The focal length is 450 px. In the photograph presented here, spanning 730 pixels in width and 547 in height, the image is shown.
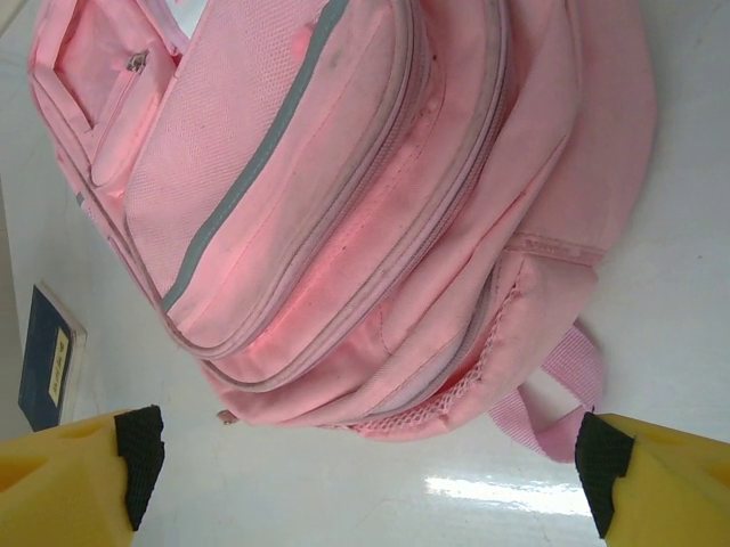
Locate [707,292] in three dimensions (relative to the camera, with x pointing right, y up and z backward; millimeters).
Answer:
(141, -8, -180)

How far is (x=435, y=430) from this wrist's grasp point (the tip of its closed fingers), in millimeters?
113

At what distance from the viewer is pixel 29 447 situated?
0.240ft

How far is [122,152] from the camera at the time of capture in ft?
0.97

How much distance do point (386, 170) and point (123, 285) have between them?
364 millimetres

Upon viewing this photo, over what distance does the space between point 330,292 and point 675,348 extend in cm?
14.9

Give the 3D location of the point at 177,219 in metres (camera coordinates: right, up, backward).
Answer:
(-0.109, 0.031, -0.265)

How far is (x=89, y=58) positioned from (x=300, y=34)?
216 millimetres

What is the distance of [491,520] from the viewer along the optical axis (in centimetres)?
23.7

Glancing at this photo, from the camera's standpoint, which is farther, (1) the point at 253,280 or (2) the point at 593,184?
(1) the point at 253,280

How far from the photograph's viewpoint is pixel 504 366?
0.573 ft

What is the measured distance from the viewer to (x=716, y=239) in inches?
6.99

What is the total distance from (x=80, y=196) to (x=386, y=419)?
30.6 centimetres

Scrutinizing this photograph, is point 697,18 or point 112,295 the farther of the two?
point 112,295

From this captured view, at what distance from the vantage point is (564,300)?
170 millimetres

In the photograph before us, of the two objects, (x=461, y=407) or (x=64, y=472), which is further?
(x=461, y=407)

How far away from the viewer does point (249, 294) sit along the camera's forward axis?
227 millimetres

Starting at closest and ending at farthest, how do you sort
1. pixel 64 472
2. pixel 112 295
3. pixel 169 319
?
pixel 64 472
pixel 169 319
pixel 112 295

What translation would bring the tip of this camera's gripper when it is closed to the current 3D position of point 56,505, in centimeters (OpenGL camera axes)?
(-4.6, 0.0, 2.9)

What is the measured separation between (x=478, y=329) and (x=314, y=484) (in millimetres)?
202

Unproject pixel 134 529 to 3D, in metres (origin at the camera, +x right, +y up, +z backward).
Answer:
(-0.044, -0.050, -0.086)

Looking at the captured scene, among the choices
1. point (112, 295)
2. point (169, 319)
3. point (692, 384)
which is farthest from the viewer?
point (112, 295)

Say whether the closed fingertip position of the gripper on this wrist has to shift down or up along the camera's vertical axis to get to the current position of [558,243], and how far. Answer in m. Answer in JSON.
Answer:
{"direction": "up", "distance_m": 0.045}

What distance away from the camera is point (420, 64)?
0.522 ft

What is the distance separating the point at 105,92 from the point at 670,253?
35.5cm

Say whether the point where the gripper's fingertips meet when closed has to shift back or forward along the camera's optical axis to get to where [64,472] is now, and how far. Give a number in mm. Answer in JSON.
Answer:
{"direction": "back", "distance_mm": 27}

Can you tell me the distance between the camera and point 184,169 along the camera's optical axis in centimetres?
25.8
